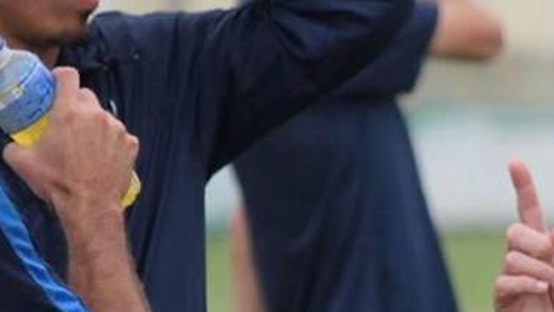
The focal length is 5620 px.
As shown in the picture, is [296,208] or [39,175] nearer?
[39,175]

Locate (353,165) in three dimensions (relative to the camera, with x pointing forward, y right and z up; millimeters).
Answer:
(13671, 185, -22)

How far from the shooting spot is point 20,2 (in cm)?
893

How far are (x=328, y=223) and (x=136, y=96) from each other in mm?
4530

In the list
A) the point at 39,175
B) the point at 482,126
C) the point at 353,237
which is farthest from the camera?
the point at 482,126

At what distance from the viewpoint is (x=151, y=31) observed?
9.42 m

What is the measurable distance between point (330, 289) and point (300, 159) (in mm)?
351

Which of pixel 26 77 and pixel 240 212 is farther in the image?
pixel 240 212

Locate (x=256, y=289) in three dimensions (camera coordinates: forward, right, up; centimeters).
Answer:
(1436, -5, -34)

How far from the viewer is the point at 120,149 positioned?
25.6 ft

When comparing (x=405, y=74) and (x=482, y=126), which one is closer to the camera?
(x=405, y=74)

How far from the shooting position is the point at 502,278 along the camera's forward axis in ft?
28.1

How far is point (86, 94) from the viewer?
7962 mm

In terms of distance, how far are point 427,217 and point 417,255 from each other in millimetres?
239

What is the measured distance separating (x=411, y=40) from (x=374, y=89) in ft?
0.52

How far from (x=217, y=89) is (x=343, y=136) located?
13.5 ft

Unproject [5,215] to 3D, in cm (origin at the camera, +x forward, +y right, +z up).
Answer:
(730, -35, -8)

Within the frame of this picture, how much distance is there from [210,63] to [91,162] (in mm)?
1792

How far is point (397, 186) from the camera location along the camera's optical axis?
13.8 m

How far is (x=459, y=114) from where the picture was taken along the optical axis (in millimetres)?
39481

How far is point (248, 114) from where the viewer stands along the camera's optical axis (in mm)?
9621

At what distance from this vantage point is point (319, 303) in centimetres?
1384

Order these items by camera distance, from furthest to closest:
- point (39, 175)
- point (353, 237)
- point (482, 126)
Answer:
point (482, 126)
point (353, 237)
point (39, 175)
